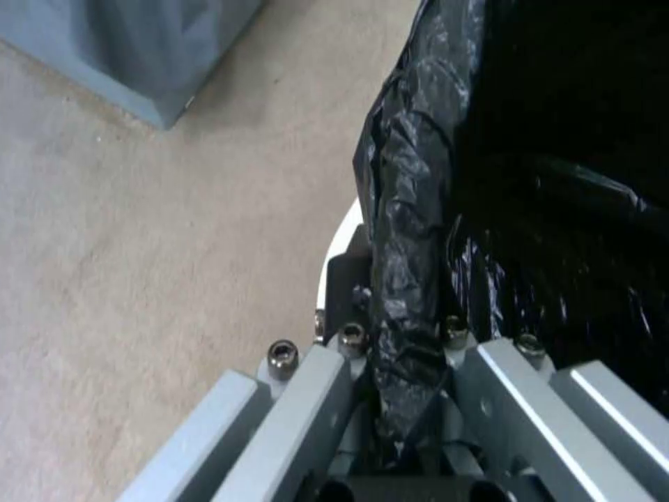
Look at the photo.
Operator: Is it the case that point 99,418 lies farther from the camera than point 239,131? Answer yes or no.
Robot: No.
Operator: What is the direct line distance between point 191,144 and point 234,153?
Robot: About 73 mm.
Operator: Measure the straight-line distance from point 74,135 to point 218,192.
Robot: About 264 mm.
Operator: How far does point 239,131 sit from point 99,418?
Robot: About 370 mm.
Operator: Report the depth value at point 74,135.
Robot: About 562 mm.
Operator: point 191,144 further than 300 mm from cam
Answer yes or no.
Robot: Yes.
